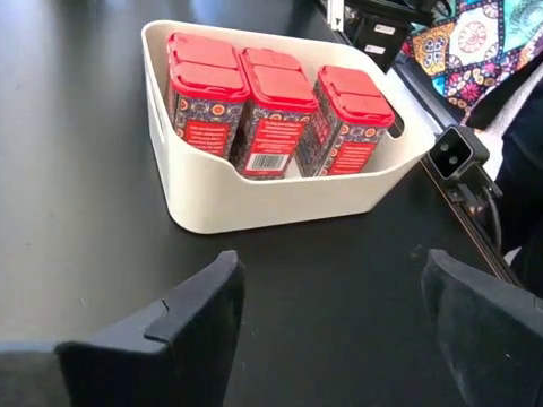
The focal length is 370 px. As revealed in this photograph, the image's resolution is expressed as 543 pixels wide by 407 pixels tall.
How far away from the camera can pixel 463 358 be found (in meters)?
0.080

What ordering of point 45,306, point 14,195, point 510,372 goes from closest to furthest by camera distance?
point 510,372, point 45,306, point 14,195

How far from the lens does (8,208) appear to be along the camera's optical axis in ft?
0.780

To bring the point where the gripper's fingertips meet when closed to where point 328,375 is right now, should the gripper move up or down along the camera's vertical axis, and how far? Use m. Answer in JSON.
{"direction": "down", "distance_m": 0.087}

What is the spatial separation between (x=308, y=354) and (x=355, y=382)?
3.5cm

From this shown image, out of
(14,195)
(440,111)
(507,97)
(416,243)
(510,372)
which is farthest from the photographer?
(440,111)

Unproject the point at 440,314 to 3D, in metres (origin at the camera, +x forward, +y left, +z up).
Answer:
(0.090, -0.043, -0.028)

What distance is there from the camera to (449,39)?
88.21 inches

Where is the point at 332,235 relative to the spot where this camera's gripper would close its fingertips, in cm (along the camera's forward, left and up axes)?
(19.0, -3.2, -0.6)

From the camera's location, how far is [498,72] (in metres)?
1.943

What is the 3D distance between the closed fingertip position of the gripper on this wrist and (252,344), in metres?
0.137

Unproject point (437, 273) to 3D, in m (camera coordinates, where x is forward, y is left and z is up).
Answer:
(0.091, -0.043, -0.018)

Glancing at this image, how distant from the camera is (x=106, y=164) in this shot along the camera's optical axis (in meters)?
0.281

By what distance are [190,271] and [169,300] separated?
0.571 ft

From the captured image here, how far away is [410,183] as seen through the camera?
37.4 centimetres

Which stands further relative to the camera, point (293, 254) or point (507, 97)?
point (507, 97)

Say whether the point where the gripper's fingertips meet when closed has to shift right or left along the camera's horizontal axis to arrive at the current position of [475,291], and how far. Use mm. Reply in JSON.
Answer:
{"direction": "right", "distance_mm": 25}

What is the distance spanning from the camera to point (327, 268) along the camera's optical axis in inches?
10.86

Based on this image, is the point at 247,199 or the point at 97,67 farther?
the point at 97,67

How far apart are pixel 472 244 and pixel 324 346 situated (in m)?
0.199

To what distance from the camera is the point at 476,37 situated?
2061 millimetres

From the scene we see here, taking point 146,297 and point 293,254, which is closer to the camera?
point 146,297

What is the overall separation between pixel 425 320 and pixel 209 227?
17.6cm

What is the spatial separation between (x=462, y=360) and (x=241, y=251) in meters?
0.195

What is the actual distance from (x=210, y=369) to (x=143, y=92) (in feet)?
1.047

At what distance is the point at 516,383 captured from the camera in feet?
0.206

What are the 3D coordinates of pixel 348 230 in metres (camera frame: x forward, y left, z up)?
(0.308, -0.066, -0.023)
